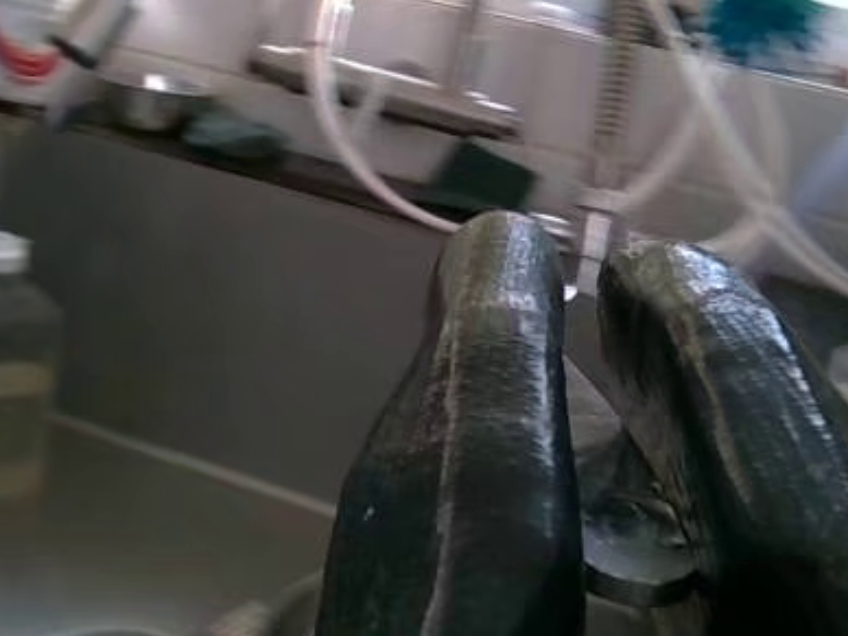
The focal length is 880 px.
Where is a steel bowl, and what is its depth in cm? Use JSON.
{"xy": [145, 99], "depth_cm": 58.7}
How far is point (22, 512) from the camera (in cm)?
53.4
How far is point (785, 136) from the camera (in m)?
0.538
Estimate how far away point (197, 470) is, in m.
0.608
